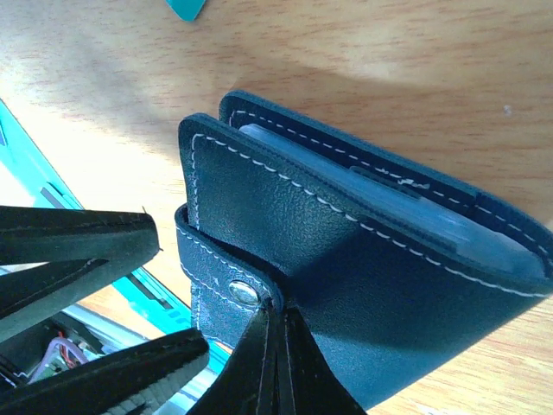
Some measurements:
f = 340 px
[request] At what distance from the camera does the spot at pixel (58, 296) appear?
[reply] 9.2 cm
[request] How far away does the spot at pixel (186, 355) sit from the point where this was shot?
[reply] 7.3 cm
[request] Let me know the depth of the spot at pixel (237, 261).
[reply] 9.0 cm
[request] Estimate how far the spot at pixel (370, 322) lies from the spot at pixel (186, 355) in the physical scene.
[reply] 4.2 cm
[request] Where along the depth axis is the spot at pixel (42, 261), counting from the camera?
[reply] 8.0 cm
[request] distance from camera to the spot at pixel (382, 341)?
[reply] 7.9 cm
[request] distance camera the spot at pixel (270, 57)
[reply] 6.9 cm
